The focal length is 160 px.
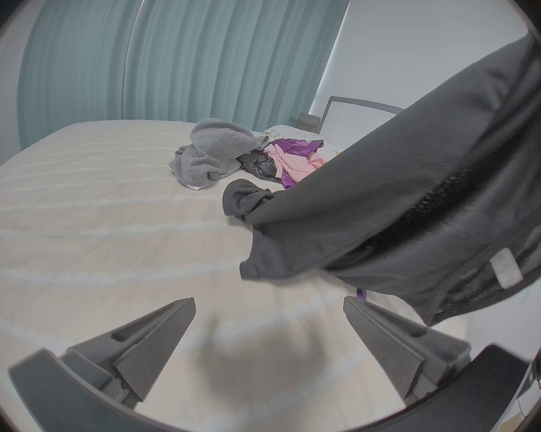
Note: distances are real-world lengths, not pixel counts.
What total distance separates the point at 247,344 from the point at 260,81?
165.6cm

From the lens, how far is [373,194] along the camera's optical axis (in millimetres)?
113

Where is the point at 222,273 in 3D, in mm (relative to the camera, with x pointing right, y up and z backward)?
(-57, -67, -180)

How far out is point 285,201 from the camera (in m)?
0.175

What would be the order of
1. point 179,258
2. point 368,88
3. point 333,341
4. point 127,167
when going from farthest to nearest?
point 368,88 → point 127,167 → point 179,258 → point 333,341

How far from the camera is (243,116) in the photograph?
132.8 centimetres

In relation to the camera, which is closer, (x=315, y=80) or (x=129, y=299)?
(x=129, y=299)

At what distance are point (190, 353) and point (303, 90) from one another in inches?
72.96

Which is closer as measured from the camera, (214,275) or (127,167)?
(214,275)

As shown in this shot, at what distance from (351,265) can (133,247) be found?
0.267 metres

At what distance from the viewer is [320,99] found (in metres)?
1.271

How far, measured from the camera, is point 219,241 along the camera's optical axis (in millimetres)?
219

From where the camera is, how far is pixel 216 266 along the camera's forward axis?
0.606 ft

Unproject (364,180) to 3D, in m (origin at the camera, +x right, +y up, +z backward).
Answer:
(0.071, 0.028, -0.111)

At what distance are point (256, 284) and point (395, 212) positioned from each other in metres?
0.160

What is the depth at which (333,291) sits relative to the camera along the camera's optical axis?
19.8cm

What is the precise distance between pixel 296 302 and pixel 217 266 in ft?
0.341

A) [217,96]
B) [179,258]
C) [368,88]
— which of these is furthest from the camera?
[217,96]

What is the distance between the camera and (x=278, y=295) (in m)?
0.176

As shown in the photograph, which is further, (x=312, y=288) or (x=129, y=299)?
(x=312, y=288)

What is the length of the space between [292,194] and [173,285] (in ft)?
0.528

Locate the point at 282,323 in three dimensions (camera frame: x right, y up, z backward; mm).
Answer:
(12, -112, -149)

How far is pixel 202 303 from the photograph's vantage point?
0.144 meters
